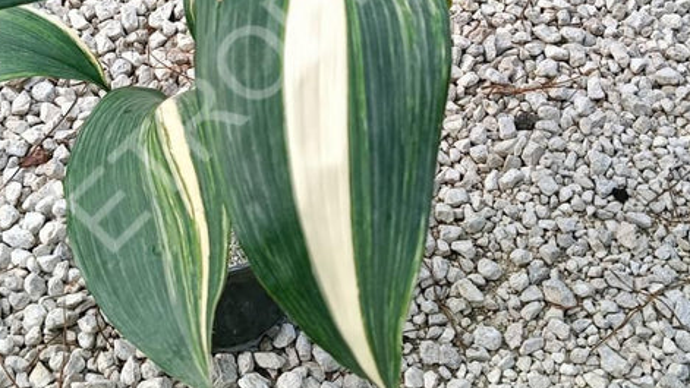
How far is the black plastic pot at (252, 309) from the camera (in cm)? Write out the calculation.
Opposite edges: (241, 266), (241, 351)
Physical span ≈ 8.8 cm
Apparent span = 351 - 266 = 85 px
Focal length ≈ 1200 px
Distance from the camera = focal length * physical span / apparent span = 1200 * 8.8 / 85 = 124.2 cm
